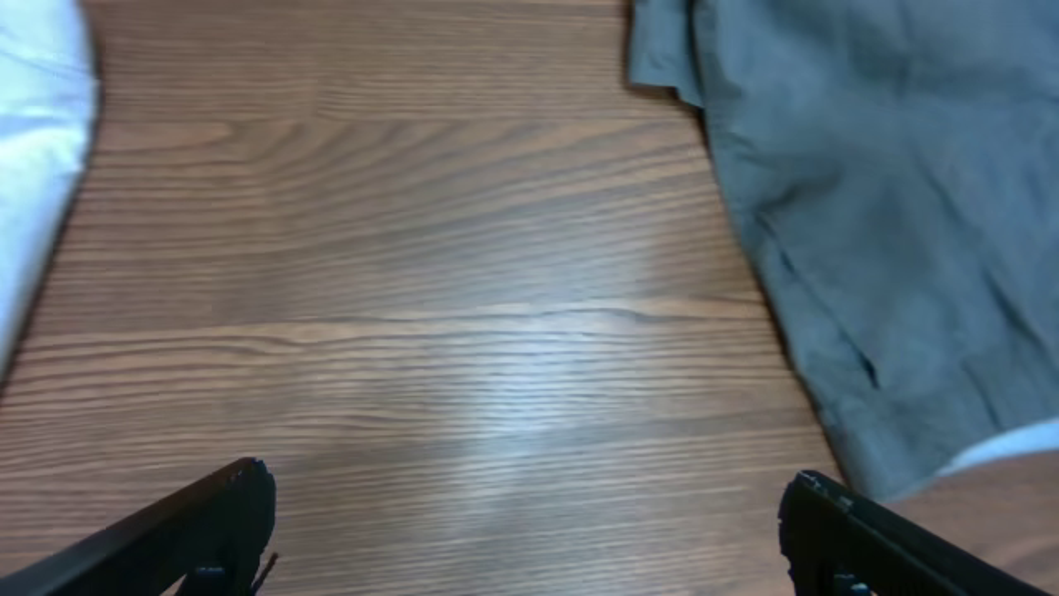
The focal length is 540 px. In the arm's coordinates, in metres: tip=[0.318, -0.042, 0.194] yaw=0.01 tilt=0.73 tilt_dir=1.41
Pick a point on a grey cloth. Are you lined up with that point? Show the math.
Grey cloth: pixel (881, 100)
Going straight down, the gripper lands at: (471, 457)
Offset right in the picture ≈ 0.286 m
Offset up in the picture ≈ 0.247 m
Picture right, in the arm's axes = (cos(yaw), sin(yaw)) = (cos(0.01), sin(0.01)) = (1.000, 0.010)
Picture up, in the arm's axes = (-sin(yaw), cos(yaw)) = (-0.010, 1.000)
Move = offset right · picture right + offset up · picture up = 0.286 · (1.000, 0.010) + 0.247 · (-0.010, 1.000) = (0.284, 0.250) m
Goal = tip + move = (0.318, -0.042) + (0.284, 0.250) = (0.602, 0.208) m
Distance to move = √(0.284² + 0.250²) = 0.378 m
Lined up (within 0.02 m)? 0.378 ≥ 0.02, so no
